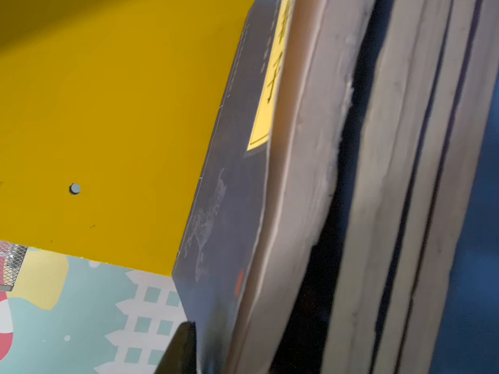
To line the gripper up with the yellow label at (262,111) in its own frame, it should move 1.4 cm right and 6.3 cm up.
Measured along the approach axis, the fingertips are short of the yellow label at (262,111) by 5.2 cm.
